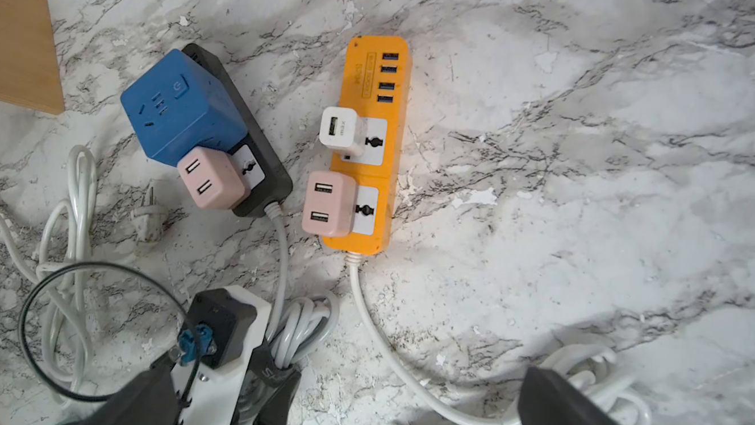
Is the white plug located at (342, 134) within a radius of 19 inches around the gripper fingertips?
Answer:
Yes
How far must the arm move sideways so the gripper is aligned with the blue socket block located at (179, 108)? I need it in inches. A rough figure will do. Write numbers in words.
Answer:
Left five inches
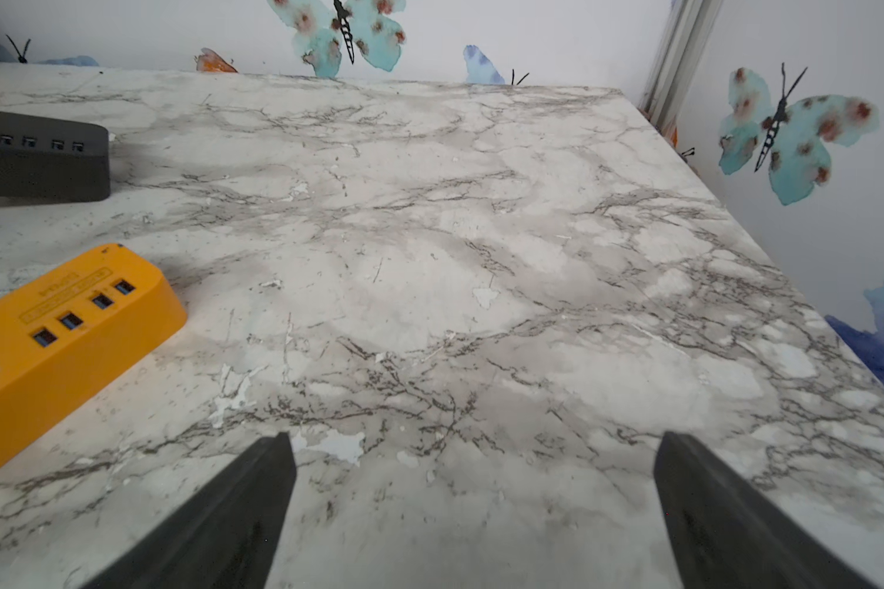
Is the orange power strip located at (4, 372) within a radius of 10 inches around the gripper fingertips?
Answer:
Yes
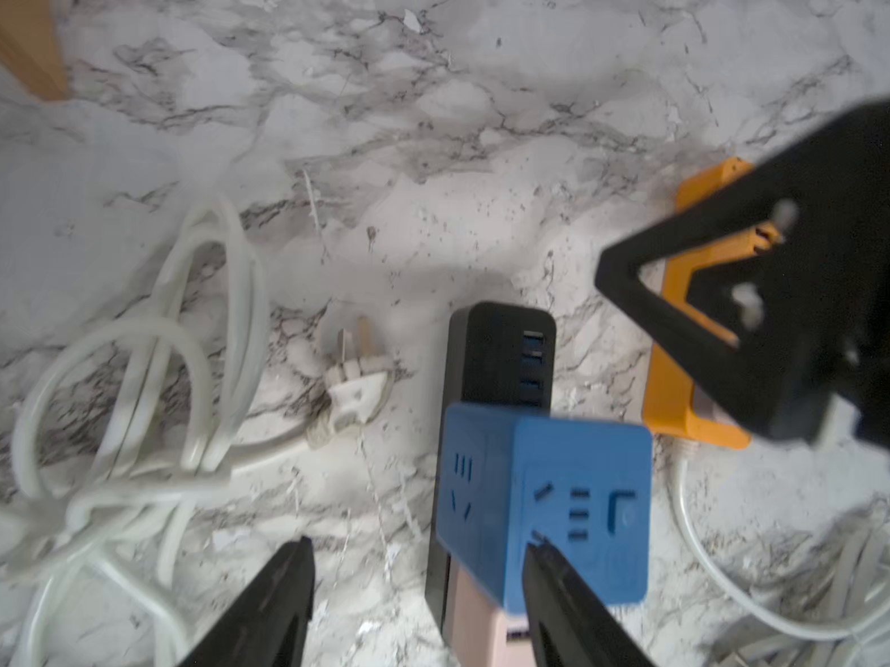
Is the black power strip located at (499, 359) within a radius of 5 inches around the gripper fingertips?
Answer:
Yes
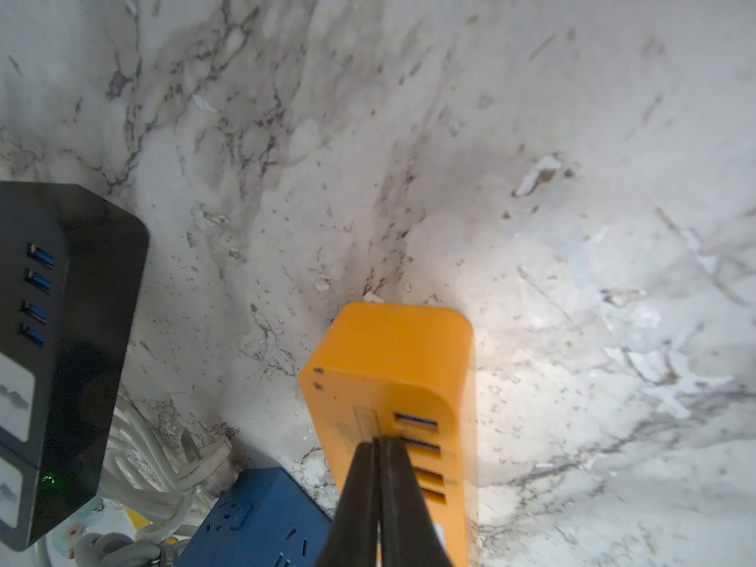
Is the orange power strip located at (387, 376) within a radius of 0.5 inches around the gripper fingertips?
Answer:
No
